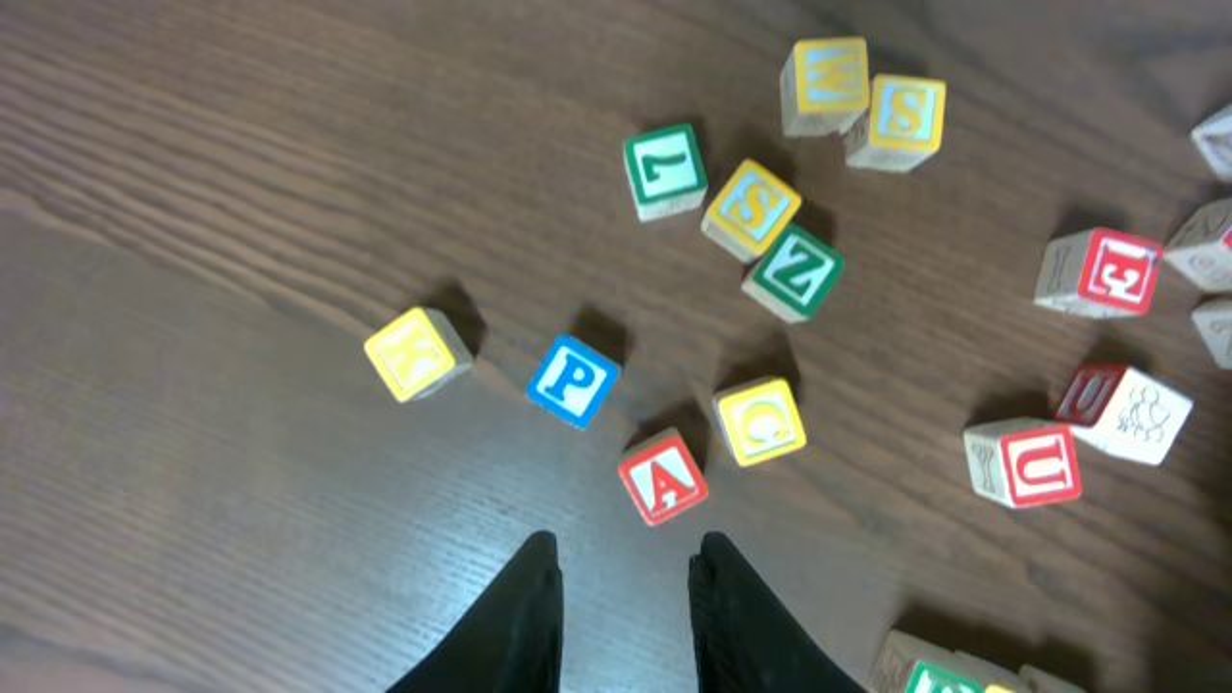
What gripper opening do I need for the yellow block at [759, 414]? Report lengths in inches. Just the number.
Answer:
1.2
